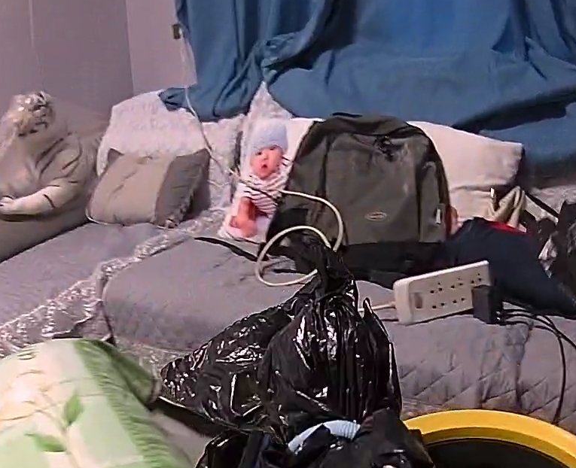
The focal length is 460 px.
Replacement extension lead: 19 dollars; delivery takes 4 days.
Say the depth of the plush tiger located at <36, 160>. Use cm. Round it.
169 cm.
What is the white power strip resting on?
The grey quilted cover.
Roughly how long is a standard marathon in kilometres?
A standard marathon is about 42.2 kilometres long.
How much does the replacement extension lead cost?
19 dollars
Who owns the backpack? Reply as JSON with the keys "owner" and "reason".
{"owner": null, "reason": "can't tell from the photo"}
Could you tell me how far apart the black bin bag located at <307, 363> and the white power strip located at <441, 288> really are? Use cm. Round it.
69 cm.
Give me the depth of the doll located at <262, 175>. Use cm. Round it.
130 cm.
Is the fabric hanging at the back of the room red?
No, it's blue.
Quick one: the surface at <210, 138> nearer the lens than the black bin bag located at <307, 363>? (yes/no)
No.
